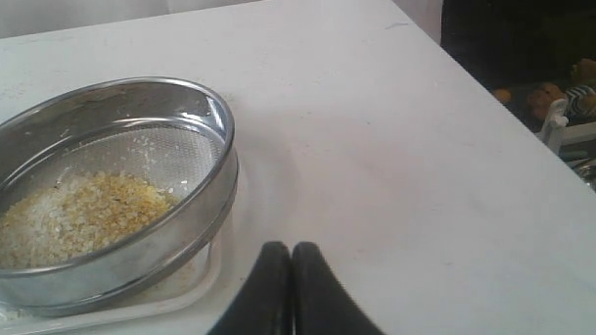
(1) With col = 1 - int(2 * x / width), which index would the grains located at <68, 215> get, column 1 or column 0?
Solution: Column 1.
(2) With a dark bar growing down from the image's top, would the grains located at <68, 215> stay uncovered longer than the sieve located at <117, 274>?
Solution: No.
